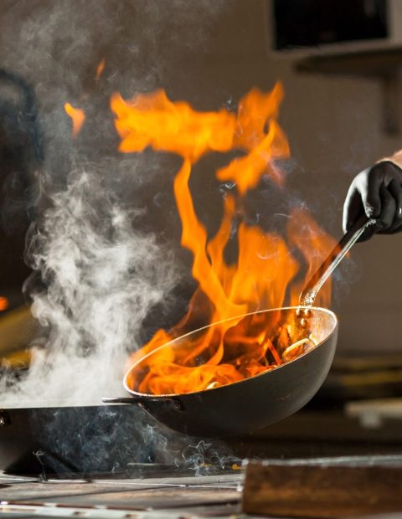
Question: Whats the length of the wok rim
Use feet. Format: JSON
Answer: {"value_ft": 1.0}

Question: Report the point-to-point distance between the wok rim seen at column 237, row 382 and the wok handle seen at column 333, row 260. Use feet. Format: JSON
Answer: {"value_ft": 0.8}

